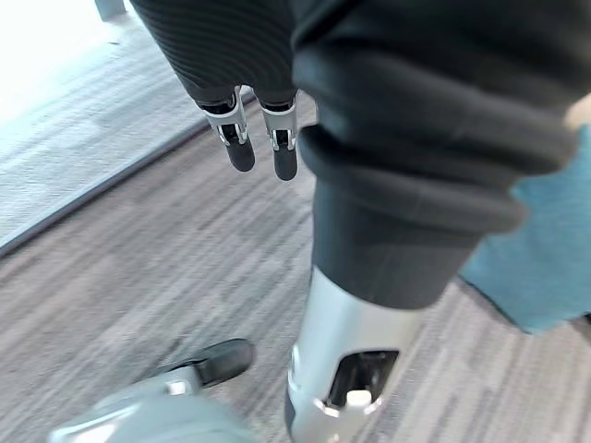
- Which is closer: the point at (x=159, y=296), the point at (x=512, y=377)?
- The point at (x=159, y=296).
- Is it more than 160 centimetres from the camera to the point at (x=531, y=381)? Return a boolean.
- False
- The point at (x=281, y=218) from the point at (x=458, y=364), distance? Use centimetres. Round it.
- ~48 centimetres.
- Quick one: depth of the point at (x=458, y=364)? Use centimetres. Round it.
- ~61 centimetres.
